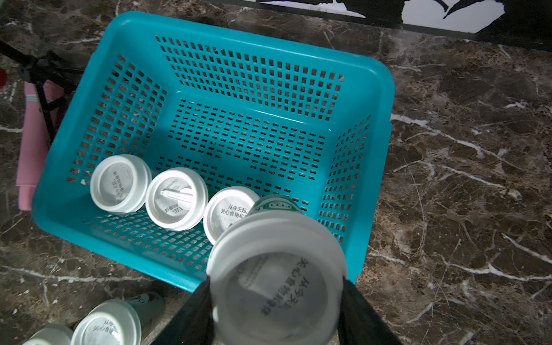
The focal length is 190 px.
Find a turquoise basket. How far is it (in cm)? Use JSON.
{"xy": [267, 113], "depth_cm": 31.5}
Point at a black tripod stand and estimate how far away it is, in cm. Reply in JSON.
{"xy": [44, 68], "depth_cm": 28.4}
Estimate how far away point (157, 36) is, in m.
0.250
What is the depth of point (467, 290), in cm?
25.5
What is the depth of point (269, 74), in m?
0.251
